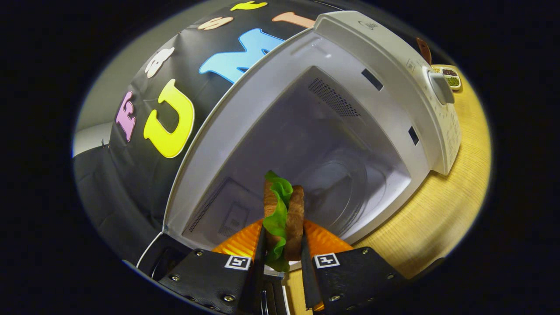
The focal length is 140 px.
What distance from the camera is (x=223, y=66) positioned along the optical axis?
14.80 inches

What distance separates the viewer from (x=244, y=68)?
38.2 cm

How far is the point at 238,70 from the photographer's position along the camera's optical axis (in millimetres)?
383

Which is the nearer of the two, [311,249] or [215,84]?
[311,249]

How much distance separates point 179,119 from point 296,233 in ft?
1.876

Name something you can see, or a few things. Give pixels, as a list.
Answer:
- glass turntable (345, 183)
- microwave knob (439, 87)
- white microwave (384, 74)

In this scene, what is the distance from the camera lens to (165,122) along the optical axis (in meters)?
0.418

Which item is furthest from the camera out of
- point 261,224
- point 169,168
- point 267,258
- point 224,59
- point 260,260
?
point 169,168

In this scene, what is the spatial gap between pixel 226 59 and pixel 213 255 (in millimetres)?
609

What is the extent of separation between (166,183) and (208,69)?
1.861ft

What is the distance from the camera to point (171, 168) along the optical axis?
0.463 meters

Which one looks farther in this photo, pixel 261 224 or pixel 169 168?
pixel 169 168

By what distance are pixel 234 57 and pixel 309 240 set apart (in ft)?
2.000

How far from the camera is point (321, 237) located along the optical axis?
0.098 meters

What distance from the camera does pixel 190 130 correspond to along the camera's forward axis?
421 mm

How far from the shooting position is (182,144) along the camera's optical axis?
43.5cm

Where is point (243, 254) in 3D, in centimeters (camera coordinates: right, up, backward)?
(-2.7, -7.5, -7.4)

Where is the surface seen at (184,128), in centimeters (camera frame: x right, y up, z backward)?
(-36.0, 13.5, -42.1)
